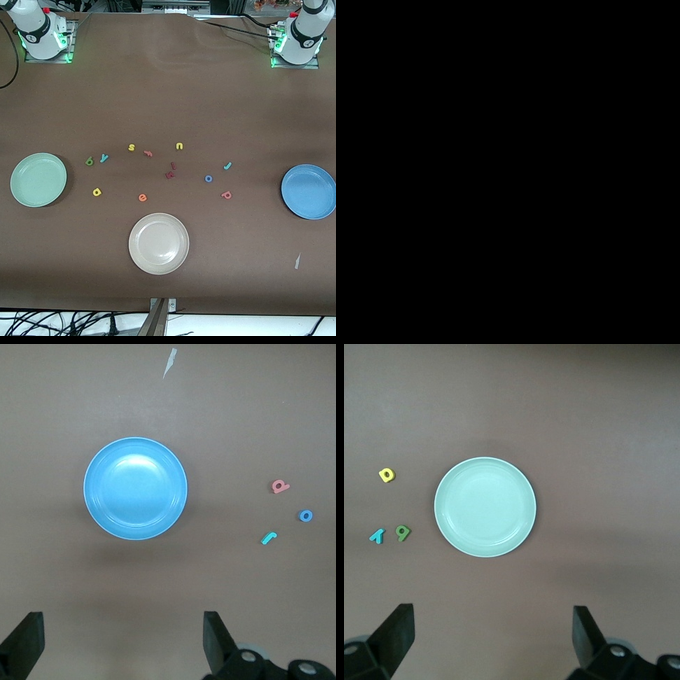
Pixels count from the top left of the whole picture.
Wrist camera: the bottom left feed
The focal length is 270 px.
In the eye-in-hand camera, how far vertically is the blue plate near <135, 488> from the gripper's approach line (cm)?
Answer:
up: 8.1
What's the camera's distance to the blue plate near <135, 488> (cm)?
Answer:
53.8
